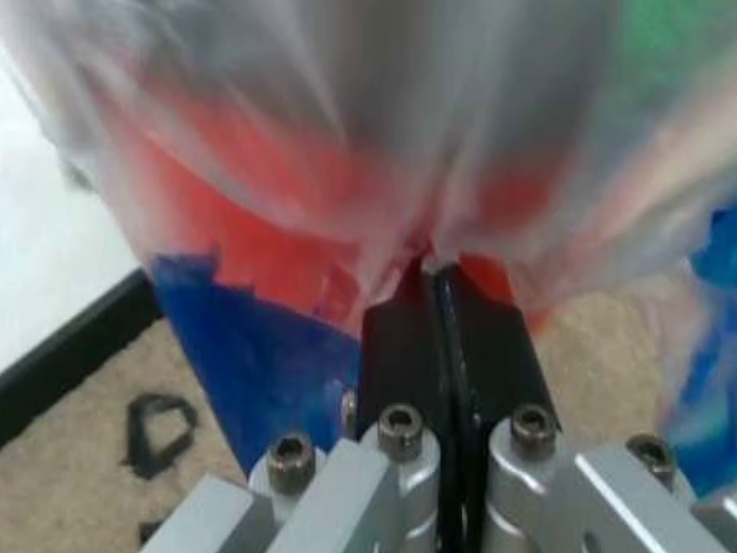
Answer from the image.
Q1. Which one's further back, point 35,182 or point 62,398? Answer in a sentence.
A1. That would be point 62,398.

Q2. Which one's further back, point 130,330 or point 81,528? Answer in a sentence.
A2. That would be point 130,330.

Q3. depth of point 196,439
Use inches. Tell me briefly.
A3. About 18.5 inches from the camera.

Q4. depth of point 75,366
Use inches. Answer in a sentence.
A4. It's roughly 19.6 inches from the lens.

Q5. What's the distance to point 25,409 from the camera position? Use inches. Tell me briefly.
A5. Close to 19.0 inches.

